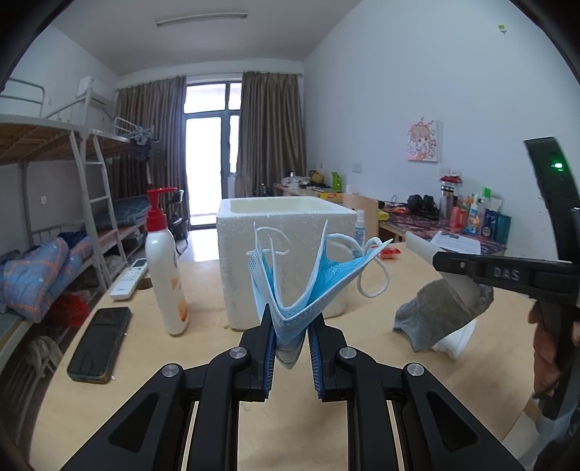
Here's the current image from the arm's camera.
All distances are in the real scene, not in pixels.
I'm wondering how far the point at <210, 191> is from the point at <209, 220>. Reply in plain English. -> Roughly 0.50 metres.
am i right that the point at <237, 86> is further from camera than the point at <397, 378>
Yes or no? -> yes
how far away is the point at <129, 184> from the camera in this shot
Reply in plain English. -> Approximately 2.89 metres.
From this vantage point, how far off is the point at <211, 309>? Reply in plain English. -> The camera is 0.34 metres from the point at <211, 309>.
